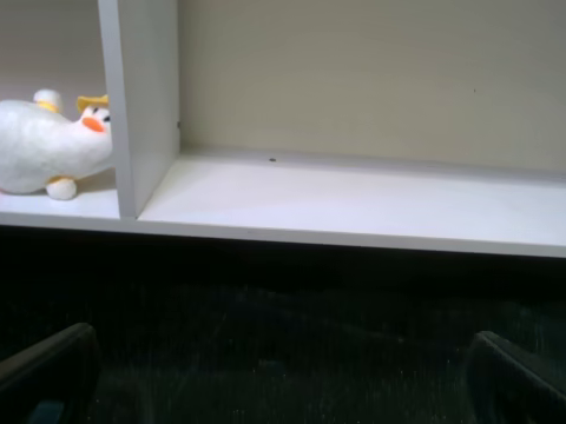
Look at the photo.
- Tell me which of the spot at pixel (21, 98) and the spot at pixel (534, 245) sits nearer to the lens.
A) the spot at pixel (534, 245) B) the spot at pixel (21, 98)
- A
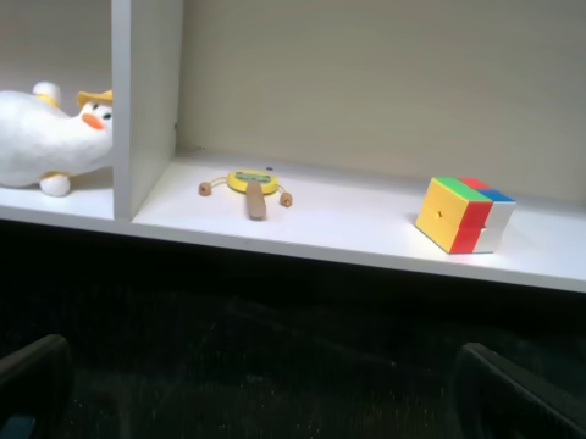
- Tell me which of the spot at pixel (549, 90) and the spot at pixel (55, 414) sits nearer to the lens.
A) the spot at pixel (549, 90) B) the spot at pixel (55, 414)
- B
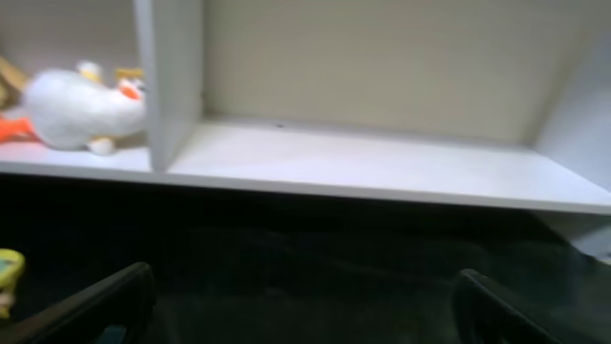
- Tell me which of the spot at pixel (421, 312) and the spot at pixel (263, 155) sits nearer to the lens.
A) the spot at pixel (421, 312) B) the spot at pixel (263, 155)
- A
